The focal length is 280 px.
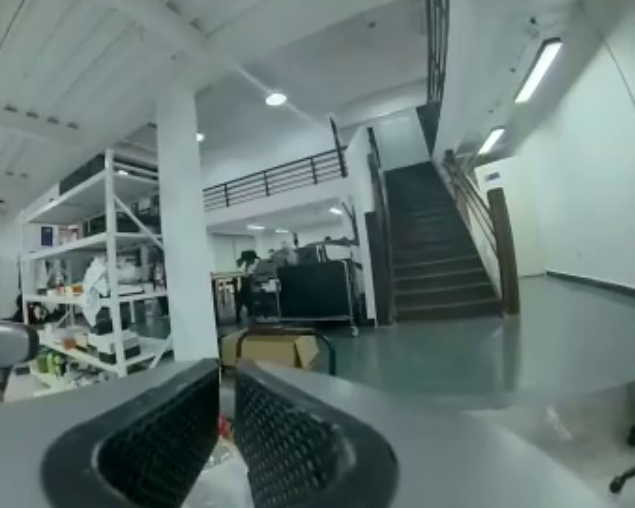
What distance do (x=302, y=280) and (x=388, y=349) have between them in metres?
1.187

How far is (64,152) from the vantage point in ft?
7.978

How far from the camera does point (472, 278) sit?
3.575 m

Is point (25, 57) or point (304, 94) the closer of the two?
point (25, 57)

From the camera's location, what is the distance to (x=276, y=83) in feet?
20.755

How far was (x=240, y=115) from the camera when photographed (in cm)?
711.2

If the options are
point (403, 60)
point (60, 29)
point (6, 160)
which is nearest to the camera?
point (60, 29)

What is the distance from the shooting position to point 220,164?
8.771 meters

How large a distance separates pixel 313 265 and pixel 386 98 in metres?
6.807

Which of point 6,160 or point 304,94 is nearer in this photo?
point 6,160

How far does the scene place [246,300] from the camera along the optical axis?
169.98 inches

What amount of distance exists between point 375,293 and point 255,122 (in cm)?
653.2

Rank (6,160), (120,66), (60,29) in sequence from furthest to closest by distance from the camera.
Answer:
(6,160) → (120,66) → (60,29)

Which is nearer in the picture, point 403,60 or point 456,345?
point 456,345

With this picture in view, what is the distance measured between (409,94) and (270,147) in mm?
4425

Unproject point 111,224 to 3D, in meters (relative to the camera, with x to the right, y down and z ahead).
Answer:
(-1.250, -0.167, 1.425)

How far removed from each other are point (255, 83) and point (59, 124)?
4879mm

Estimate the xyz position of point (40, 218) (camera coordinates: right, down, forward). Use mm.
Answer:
(-2654, -296, 1885)

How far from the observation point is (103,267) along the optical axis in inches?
60.59

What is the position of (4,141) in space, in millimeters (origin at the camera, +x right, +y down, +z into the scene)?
(-3595, -1301, 1848)

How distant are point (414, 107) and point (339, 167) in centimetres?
336.7

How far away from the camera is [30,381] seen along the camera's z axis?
201.2cm

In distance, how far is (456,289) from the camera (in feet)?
11.443
